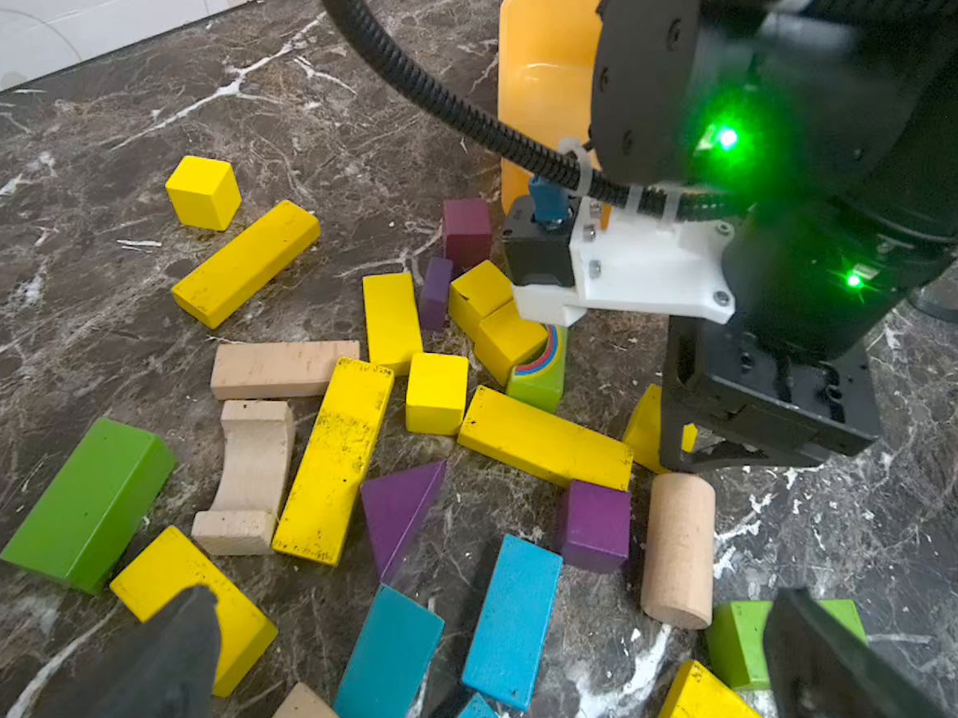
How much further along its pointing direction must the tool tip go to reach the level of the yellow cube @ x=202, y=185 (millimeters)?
272

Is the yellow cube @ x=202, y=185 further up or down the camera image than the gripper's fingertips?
Up

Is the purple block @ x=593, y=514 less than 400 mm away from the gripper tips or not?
Yes

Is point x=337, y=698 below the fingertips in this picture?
Yes

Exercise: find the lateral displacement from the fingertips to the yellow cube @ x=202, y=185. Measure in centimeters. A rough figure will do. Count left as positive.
18

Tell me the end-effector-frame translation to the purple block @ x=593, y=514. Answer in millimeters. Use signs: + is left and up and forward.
-47, -109, 124

